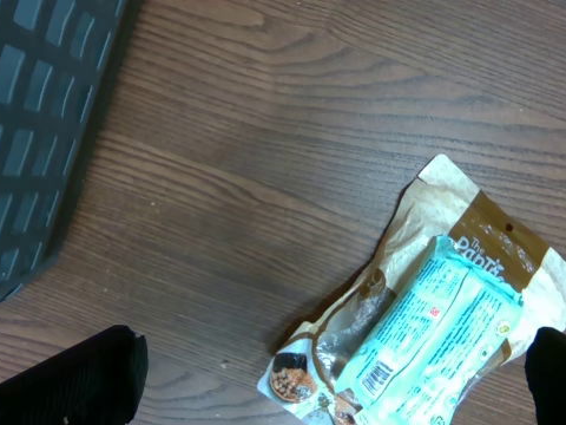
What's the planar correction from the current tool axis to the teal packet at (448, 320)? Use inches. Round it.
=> 3 in right / 4 in down
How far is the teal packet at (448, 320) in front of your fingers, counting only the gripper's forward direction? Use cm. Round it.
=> Approx. 13 cm
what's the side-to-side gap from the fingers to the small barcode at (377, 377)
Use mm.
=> 37 mm right
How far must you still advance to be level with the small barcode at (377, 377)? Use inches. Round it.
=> Approx. 4 in
